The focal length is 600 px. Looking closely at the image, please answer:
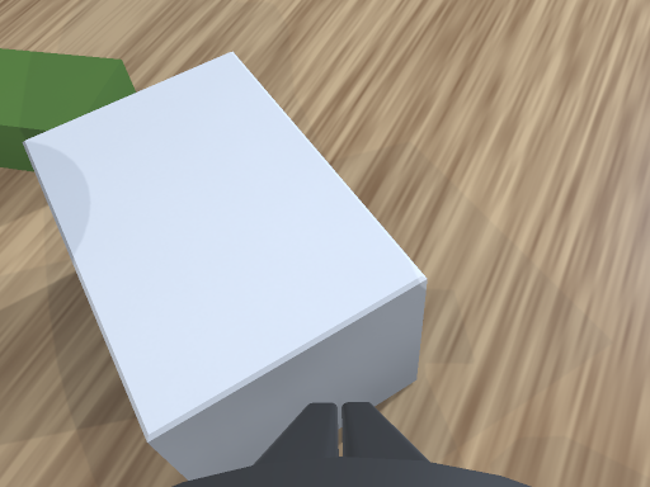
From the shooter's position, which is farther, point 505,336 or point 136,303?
point 505,336

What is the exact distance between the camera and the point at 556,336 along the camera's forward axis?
0.16 m

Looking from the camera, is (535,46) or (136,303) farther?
(535,46)

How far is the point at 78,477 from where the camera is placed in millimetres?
151

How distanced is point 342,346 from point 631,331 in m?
0.09

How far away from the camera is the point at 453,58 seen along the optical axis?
23.3 cm

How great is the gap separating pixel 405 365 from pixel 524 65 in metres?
0.14

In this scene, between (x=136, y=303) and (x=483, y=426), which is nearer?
(x=136, y=303)

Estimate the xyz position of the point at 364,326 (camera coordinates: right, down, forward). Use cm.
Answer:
(0.8, 1.6, 11.6)

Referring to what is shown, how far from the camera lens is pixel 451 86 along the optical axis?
0.22m

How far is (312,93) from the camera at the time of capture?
0.748 ft

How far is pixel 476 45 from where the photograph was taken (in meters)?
0.24

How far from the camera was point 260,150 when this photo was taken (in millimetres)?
139

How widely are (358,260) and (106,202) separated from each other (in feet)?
0.20

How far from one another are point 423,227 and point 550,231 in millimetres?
38

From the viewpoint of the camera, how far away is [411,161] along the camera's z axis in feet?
0.67

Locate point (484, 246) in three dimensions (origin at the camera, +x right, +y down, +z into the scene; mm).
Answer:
(48, 1, 181)
